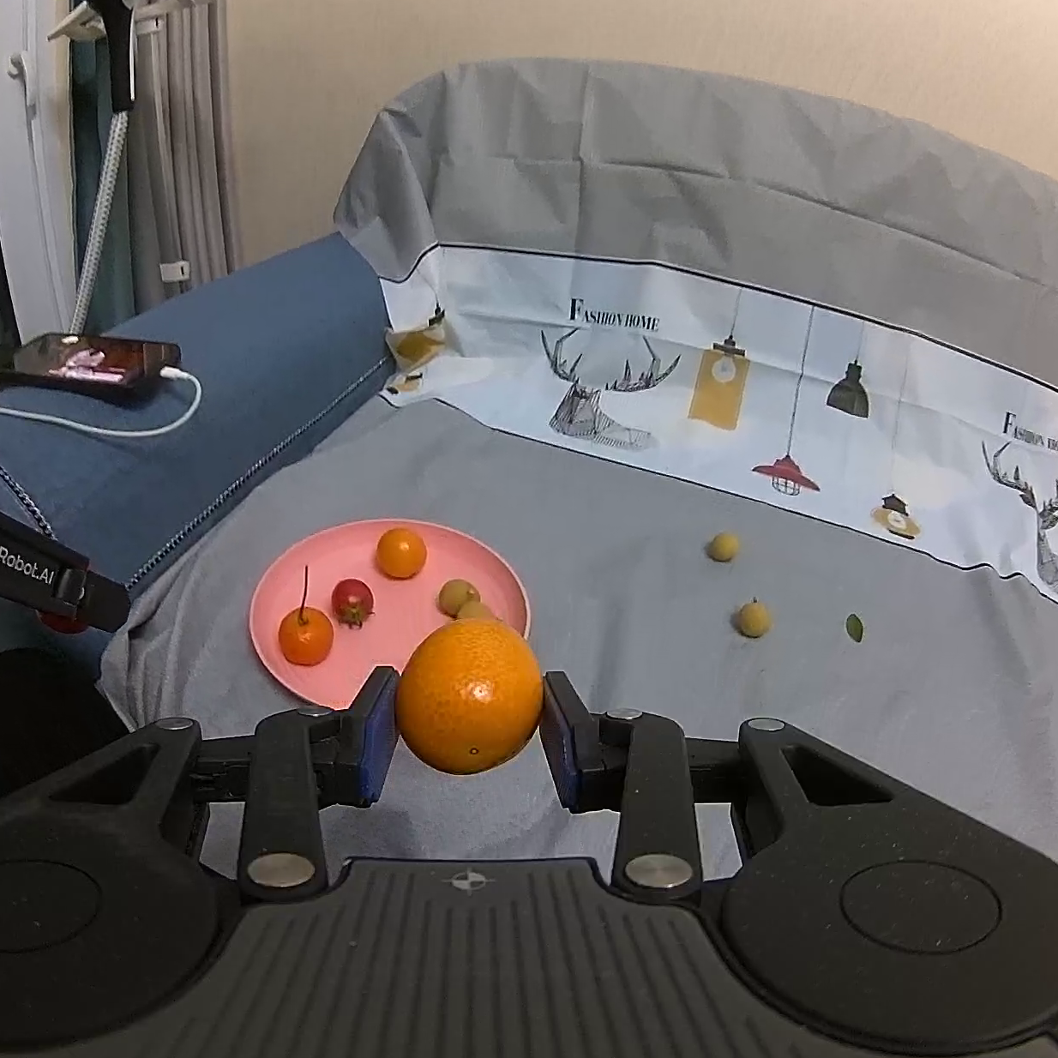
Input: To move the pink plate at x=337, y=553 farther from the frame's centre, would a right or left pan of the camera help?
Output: right
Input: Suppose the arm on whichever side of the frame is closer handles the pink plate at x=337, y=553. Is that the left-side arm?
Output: yes
